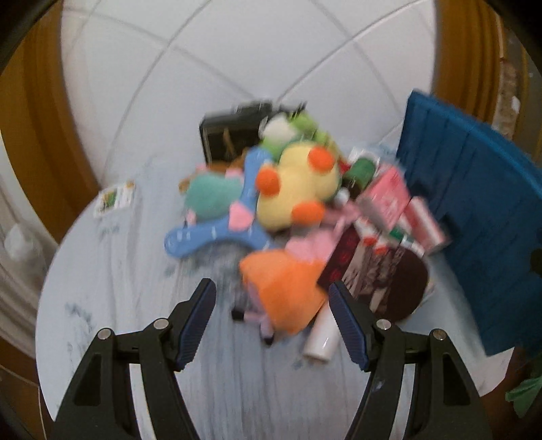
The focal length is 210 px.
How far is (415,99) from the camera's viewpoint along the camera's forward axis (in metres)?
0.315

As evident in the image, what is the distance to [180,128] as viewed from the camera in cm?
60.7

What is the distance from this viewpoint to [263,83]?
55.7 cm

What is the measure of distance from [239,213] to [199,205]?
76mm

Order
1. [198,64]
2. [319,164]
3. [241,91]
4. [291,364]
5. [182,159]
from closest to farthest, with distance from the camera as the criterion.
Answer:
[291,364], [319,164], [198,64], [241,91], [182,159]

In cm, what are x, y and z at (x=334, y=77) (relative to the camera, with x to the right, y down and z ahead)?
(22.3, -52.3, 55.2)

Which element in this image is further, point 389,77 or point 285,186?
point 389,77

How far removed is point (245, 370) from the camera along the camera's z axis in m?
0.245

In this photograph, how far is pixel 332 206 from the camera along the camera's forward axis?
0.362 metres

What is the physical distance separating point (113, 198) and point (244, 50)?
24.24 inches

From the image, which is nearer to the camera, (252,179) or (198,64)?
(252,179)

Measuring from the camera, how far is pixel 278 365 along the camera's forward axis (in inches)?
9.78

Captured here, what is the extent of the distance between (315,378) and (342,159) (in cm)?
44.5

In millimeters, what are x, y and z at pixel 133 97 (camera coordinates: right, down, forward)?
(-455, -439, 481)

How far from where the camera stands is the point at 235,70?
505 millimetres

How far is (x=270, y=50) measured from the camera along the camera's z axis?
0.479 m

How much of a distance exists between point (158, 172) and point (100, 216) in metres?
0.259

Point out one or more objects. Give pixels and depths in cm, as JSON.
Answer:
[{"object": "teal plush", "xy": [212, 198], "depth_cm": 34.7}, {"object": "yellow plush duck", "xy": [298, 190], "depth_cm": 30.3}, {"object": "orange plush", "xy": [288, 298], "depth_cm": 24.6}, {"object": "blue plastic toy", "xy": [217, 234], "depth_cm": 35.2}, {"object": "worktop", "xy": [112, 298], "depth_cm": 31.7}, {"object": "white bottle", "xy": [322, 338], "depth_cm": 24.0}]
